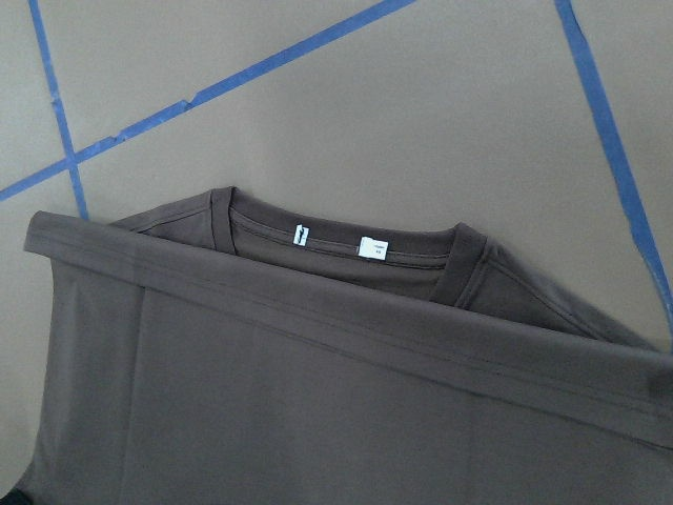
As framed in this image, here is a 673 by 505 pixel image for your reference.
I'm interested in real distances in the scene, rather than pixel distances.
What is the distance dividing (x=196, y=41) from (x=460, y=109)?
20.9cm

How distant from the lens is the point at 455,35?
1.008ft

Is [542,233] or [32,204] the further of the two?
[32,204]

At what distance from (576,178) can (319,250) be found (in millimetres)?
168

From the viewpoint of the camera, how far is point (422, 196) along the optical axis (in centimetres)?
31.5

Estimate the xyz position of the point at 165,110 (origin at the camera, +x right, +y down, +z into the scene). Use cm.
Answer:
(-13.5, -11.0, 38.1)

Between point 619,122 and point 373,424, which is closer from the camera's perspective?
point 619,122

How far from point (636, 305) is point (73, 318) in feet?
1.377

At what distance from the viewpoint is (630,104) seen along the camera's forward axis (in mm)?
274

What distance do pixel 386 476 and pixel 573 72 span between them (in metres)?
0.277

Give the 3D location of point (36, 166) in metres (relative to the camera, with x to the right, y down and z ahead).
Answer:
(-0.266, -0.074, 0.428)

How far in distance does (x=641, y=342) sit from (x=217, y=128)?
0.312 meters

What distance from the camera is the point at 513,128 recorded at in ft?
0.970

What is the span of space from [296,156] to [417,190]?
91 mm

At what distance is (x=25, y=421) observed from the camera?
435 millimetres

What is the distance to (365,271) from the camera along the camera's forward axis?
0.329 meters

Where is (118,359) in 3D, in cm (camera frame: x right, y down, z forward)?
(-18.0, 8.9, 39.8)

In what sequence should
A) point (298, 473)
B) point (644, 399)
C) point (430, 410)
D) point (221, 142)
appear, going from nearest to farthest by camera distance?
point (644, 399), point (430, 410), point (298, 473), point (221, 142)

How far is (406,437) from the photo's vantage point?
319 millimetres

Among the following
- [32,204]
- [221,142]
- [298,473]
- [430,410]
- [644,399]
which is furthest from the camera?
[32,204]

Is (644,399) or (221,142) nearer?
(644,399)

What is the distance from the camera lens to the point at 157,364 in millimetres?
385

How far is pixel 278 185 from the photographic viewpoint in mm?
350
